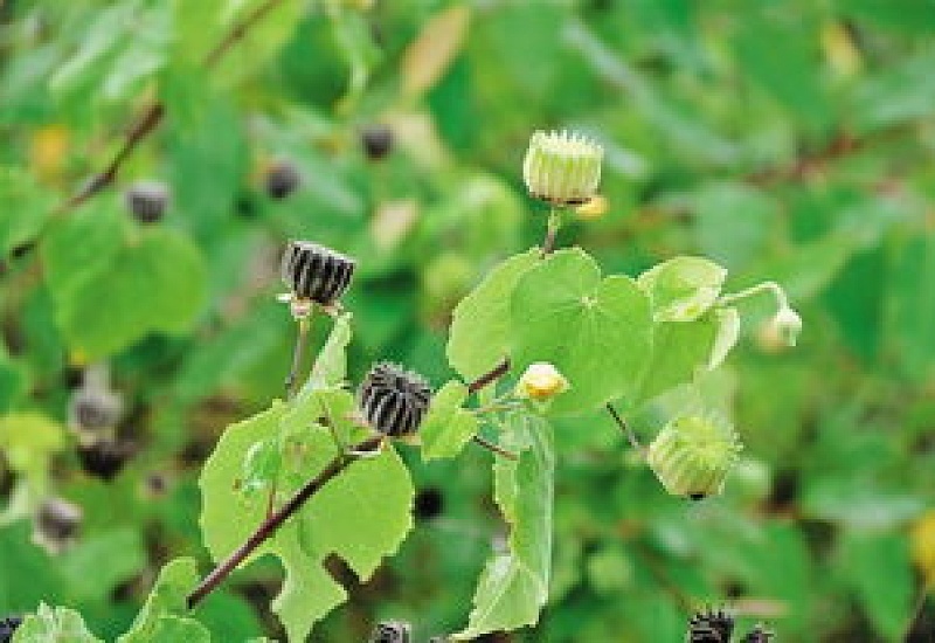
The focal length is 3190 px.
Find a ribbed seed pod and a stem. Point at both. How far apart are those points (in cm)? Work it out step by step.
Ribbed seed pod: at (694, 456), depth ~ 65.1 cm
Stem: at (276, 520), depth ~ 65.8 cm
Gap in the image plane ~ 8.7 cm
Depth gap = 65.8 - 65.1 = 0.7 cm
Straight-line distance = sqrt(gap in the image plane**2 + depth gap**2) = sqrt(8.7**2 + 0.7**2) = 8.7 cm
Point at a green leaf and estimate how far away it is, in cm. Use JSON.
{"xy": [582, 329], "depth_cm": 65.4}
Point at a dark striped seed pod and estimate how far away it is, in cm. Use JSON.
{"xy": [393, 400], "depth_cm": 63.8}
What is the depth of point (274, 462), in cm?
64.8
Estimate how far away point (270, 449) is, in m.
0.648
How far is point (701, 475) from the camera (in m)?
0.651
